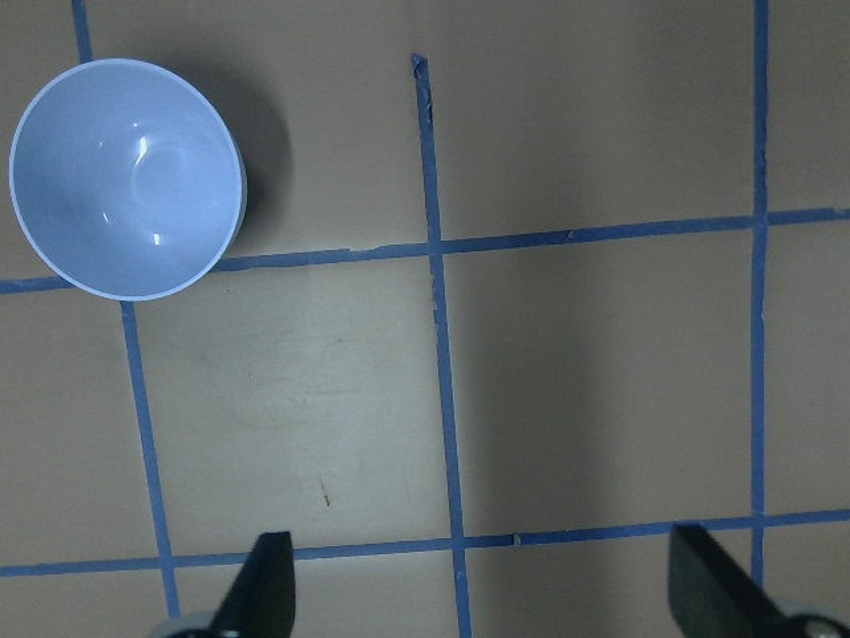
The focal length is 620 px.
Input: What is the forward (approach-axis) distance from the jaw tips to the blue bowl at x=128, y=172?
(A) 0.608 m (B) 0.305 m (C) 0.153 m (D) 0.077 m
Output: (B) 0.305 m
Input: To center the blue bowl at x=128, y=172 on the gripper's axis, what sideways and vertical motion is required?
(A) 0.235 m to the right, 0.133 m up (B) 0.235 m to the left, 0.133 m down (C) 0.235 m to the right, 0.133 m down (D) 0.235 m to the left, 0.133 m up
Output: (D) 0.235 m to the left, 0.133 m up
